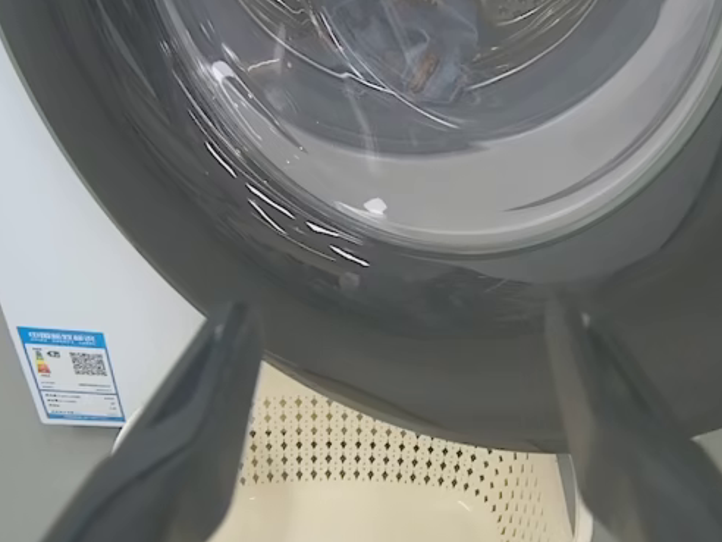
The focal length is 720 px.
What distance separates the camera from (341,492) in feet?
1.99

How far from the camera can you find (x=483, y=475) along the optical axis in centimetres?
57.9

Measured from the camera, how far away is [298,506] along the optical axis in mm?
600

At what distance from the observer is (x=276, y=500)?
0.60 meters

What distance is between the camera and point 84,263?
0.52 m

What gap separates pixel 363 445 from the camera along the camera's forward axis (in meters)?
0.59

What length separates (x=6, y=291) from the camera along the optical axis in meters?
0.54

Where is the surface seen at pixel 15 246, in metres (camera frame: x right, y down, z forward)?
(-0.237, -0.017, 0.510)

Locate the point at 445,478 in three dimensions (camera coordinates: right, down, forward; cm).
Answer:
(7.1, 16.9, 59.7)

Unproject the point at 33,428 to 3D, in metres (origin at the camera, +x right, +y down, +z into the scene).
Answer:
(-0.277, 0.133, 0.644)

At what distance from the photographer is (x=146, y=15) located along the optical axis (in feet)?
1.22

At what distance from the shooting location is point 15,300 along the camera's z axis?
543mm
